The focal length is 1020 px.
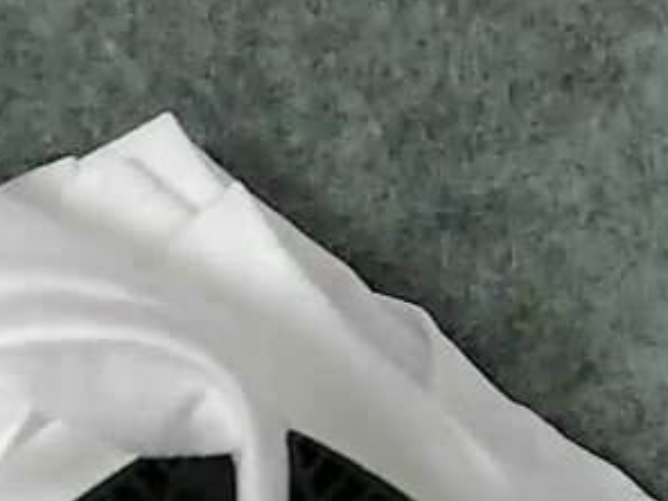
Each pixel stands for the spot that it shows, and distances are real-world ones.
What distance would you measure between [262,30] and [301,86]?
0.012 metres

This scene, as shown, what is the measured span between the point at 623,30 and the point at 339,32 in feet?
0.171

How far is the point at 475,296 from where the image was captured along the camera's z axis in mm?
185

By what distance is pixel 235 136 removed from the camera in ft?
0.603

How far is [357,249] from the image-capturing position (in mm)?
184

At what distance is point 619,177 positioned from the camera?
0.190 meters

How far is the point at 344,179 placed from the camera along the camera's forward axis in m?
0.185

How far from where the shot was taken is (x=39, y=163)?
179 millimetres

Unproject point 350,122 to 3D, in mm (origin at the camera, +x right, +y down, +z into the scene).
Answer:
(3, -23, 186)

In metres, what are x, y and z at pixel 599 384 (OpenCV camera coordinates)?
(0.048, 0.024, 0.187)

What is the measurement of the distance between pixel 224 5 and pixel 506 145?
5.7 centimetres

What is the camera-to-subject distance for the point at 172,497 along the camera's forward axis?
0.368 feet

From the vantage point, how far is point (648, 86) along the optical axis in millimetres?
192

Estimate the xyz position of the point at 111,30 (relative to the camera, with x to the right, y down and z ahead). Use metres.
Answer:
(-0.040, -0.039, 0.183)

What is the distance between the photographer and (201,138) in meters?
0.183

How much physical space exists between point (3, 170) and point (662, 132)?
0.389ft

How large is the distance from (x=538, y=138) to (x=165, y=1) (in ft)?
0.234
